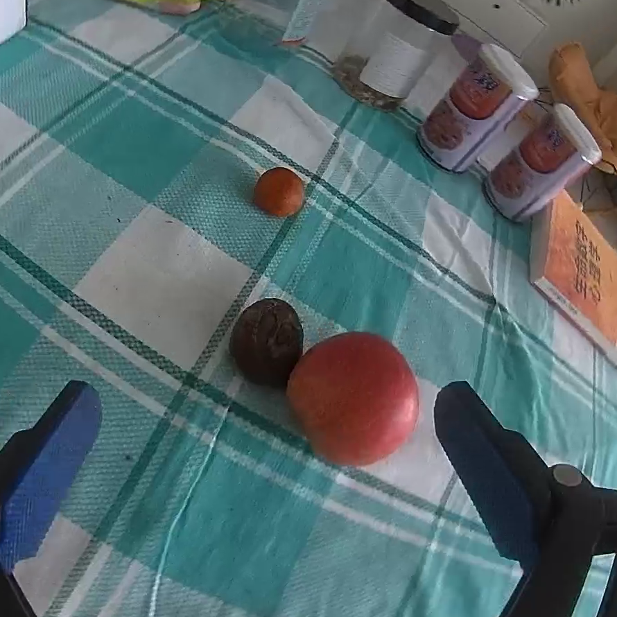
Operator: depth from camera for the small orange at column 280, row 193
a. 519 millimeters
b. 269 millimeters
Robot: b. 269 millimeters
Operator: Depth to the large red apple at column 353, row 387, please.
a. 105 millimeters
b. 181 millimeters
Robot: b. 181 millimeters
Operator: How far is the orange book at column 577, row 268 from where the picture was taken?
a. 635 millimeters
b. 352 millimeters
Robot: b. 352 millimeters
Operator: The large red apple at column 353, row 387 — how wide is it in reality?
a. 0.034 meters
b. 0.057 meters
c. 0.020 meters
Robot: b. 0.057 meters
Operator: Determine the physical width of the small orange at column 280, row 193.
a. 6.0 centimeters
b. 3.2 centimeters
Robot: b. 3.2 centimeters
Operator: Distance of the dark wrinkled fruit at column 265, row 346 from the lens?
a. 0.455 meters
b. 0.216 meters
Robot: b. 0.216 meters
